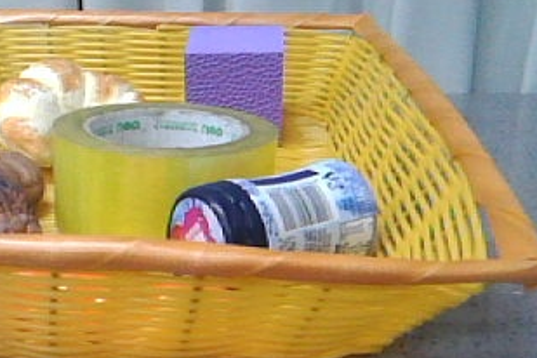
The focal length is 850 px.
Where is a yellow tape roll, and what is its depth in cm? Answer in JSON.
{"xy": [162, 160], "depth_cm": 37.0}
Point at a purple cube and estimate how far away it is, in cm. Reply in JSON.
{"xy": [232, 65], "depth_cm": 51.1}
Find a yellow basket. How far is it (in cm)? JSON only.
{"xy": [94, 306], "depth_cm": 27.6}
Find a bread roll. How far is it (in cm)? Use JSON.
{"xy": [49, 98], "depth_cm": 50.3}
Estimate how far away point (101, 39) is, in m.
0.59
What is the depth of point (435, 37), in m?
0.72
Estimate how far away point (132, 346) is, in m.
0.29
